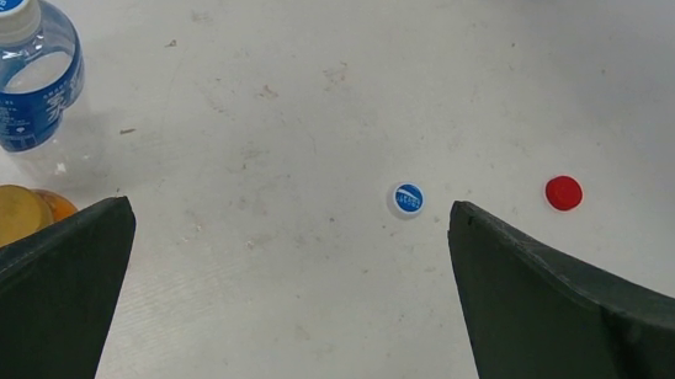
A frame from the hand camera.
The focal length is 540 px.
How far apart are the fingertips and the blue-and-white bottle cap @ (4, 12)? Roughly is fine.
The fingertips are 17 cm from the blue-and-white bottle cap @ (4, 12).
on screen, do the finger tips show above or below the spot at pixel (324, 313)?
The finger tips appear above the spot at pixel (324, 313) in the picture.
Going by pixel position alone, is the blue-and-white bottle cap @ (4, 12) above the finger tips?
Yes.
